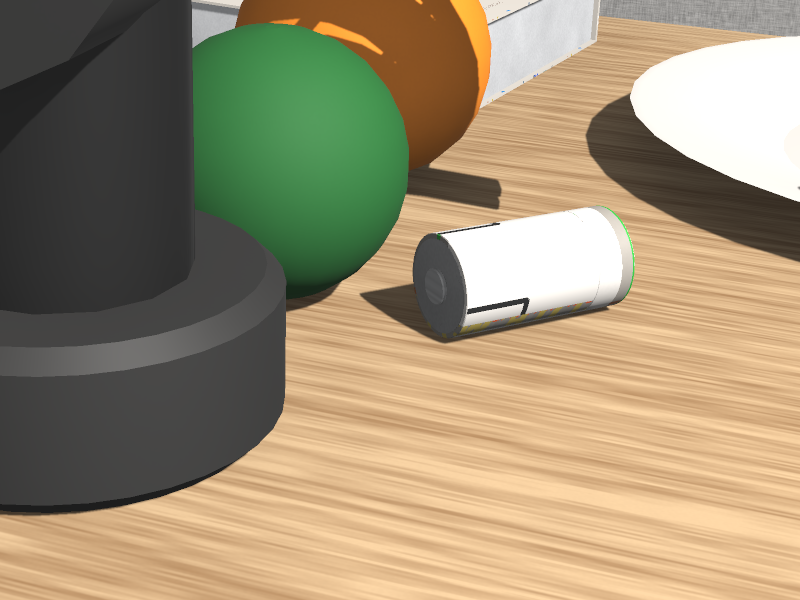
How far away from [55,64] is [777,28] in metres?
3.00

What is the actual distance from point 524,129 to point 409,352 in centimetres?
19.4

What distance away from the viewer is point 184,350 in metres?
0.29

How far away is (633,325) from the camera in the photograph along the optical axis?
390 mm

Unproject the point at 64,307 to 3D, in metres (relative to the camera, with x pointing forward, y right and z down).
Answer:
(0.297, -0.065, 0.001)

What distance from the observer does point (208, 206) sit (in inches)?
14.14

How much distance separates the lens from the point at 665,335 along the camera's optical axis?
38.5cm

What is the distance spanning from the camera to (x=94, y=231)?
293 mm

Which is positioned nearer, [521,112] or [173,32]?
[173,32]

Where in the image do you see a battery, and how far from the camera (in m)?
(522, 270), 0.371 m

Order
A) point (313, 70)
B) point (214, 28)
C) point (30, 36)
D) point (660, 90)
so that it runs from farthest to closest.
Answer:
point (214, 28) → point (660, 90) → point (313, 70) → point (30, 36)

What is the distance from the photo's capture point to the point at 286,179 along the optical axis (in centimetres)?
35.6

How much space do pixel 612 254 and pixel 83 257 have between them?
0.14 metres

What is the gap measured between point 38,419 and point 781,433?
16.0 cm

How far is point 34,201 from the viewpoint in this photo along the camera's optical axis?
0.945 ft

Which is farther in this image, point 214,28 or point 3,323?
point 214,28

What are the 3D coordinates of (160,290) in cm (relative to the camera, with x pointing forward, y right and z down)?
(30.8, -4.8, -0.2)

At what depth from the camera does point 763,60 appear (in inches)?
23.19
